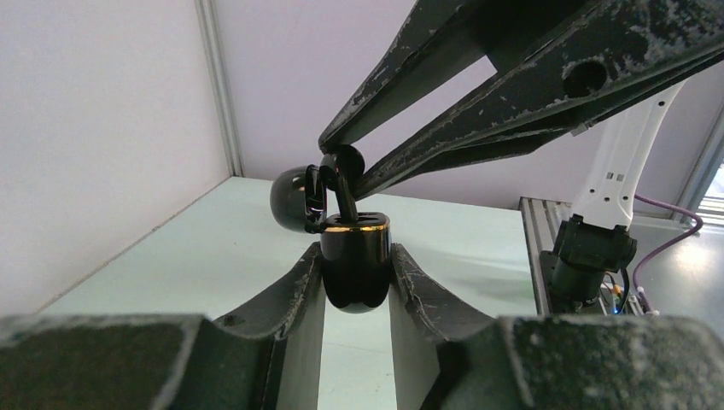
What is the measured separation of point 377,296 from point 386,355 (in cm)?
38.8

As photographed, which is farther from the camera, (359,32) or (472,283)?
(359,32)

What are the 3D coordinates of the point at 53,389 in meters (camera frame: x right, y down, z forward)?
(-0.026, 0.015, 0.030)

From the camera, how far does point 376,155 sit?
34.13 inches

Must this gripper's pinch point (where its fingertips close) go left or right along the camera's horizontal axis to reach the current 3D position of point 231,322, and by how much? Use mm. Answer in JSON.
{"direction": "left", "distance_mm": 25}

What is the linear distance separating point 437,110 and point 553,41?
72.3cm

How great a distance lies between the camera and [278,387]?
0.07 meters

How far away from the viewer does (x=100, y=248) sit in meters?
0.64

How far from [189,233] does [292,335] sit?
0.73 meters

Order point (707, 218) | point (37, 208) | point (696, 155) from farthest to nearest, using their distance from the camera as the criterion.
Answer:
point (707, 218), point (696, 155), point (37, 208)

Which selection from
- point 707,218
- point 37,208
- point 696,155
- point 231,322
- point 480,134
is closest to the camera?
point 231,322

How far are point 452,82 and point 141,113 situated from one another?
61.1 cm

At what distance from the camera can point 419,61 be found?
0.356 ft

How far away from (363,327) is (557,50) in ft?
1.54

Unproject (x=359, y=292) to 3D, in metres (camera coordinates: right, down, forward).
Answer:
(-0.001, 0.027, 0.112)

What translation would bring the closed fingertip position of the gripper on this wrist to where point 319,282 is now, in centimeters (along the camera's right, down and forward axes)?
(-1.3, 0.5, -3.4)

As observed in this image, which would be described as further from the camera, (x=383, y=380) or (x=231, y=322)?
(x=383, y=380)

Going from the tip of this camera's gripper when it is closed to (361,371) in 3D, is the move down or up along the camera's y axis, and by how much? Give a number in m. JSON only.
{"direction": "down", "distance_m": 0.183}

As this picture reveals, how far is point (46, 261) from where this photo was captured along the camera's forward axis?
22.02 inches

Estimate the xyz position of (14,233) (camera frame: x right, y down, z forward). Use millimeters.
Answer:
(-497, 40, 516)

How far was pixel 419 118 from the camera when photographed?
79.9cm

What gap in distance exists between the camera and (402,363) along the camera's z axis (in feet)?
0.33

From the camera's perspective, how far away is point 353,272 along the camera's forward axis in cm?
11.1

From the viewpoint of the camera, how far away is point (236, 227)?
0.73 m

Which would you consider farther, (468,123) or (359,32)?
(359,32)

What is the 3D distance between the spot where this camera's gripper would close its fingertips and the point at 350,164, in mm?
42

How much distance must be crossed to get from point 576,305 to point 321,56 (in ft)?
2.19
